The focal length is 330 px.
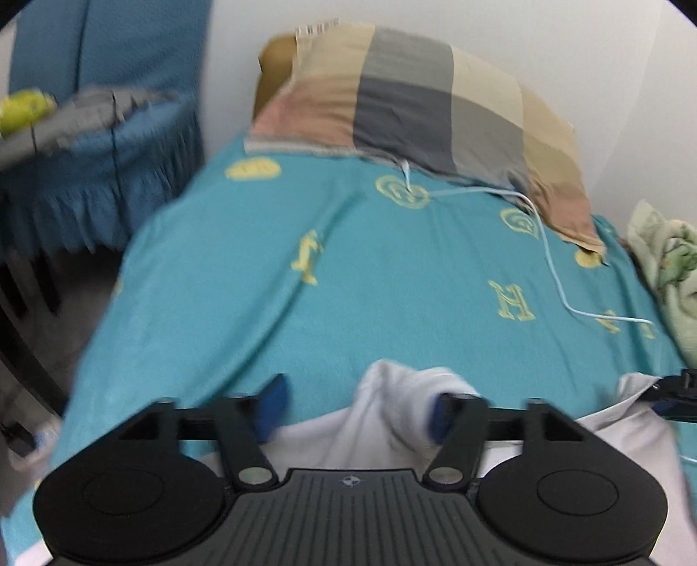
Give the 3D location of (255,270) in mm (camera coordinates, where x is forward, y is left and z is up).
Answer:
(189, 57, 21)

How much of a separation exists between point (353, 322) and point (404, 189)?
21.1cm

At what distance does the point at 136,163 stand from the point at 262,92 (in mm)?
297

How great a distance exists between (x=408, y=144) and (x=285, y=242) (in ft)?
1.054

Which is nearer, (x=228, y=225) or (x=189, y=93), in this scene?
(x=228, y=225)

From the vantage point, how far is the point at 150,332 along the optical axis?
0.478ft

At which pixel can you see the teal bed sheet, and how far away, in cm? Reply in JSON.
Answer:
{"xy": [349, 283], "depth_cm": 21.2}

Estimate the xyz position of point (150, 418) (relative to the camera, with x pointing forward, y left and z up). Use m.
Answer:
(0.078, 0.058, -0.033)

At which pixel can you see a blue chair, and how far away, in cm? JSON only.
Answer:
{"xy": [109, 144], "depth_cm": 34.2}

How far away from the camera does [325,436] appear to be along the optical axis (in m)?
0.132

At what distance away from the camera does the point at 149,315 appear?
154mm

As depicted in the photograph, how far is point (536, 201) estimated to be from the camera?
0.467 metres

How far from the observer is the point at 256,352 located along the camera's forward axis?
161 mm

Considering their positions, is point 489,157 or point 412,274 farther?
point 489,157

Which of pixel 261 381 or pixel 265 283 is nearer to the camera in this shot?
pixel 261 381

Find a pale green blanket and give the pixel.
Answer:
[671, 270]

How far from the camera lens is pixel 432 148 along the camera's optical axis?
43.9 centimetres

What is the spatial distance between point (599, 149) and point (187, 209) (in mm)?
1124

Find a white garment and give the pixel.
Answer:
[384, 436]

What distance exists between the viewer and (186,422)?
0.081 metres

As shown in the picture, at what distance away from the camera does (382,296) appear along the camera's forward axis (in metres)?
0.210

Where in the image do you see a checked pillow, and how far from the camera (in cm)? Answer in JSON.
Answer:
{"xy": [414, 96], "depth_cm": 43.2}
